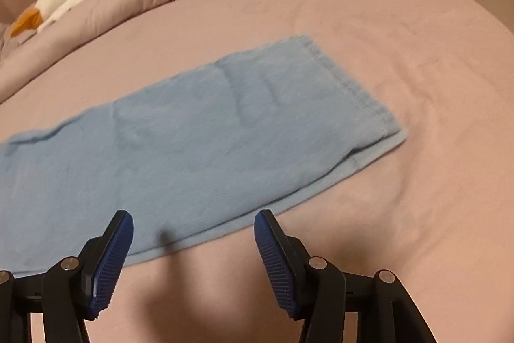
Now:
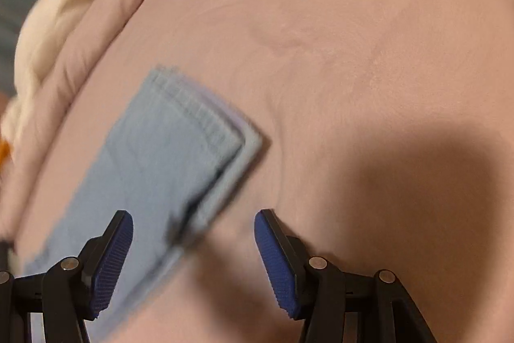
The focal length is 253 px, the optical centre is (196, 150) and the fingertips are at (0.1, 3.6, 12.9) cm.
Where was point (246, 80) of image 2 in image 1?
[390, 95]
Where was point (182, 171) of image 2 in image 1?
[346, 124]
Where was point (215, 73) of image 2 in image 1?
[362, 75]
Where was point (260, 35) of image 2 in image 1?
[402, 73]
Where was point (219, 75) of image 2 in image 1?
[366, 78]
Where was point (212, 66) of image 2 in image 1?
[359, 68]
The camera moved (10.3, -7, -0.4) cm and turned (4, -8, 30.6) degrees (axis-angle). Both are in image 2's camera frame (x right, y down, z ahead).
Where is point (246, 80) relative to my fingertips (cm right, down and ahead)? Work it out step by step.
Same point in image 1: (390, 95)
Lens distortion: too large to triangulate
Depth: about 13.7 cm
Right of the camera: about 2.8 cm
Down from the camera: about -4.0 cm
From the fingertips = (right, down, depth) - fingertips = (2.8, -4.0, 13.7) - (0.1, 3.6, 12.9) = (2.7, -7.6, 0.8) cm
Between the fingers? no
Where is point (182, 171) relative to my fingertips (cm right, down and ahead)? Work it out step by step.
Same point in image 1: (346, 124)
Lens distortion: too large to triangulate
Depth: about 14.4 cm
Right of the camera = (x - centre x) * depth / focal length = (182 - 196) * 14.4 / 253 = -0.8 cm
Down from the camera = (y - centre y) * depth / focal length = (171 - 150) * 14.4 / 253 = 1.2 cm
From the fingertips = (right, down, depth) - fingertips = (-0.8, 1.2, 14.4) - (0.1, 3.6, 12.9) = (-0.9, -2.4, 1.5) cm
Between the fingers? no
